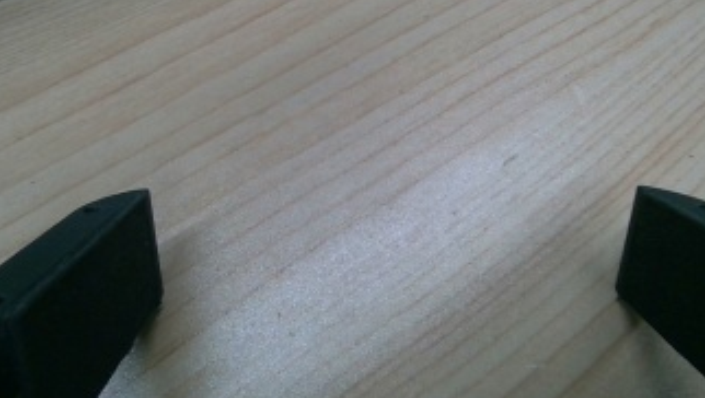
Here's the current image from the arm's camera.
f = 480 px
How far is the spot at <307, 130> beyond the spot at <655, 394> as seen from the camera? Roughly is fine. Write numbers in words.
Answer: One inch
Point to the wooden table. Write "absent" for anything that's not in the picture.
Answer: <399, 112>
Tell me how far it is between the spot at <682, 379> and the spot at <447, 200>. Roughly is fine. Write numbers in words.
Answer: Two inches
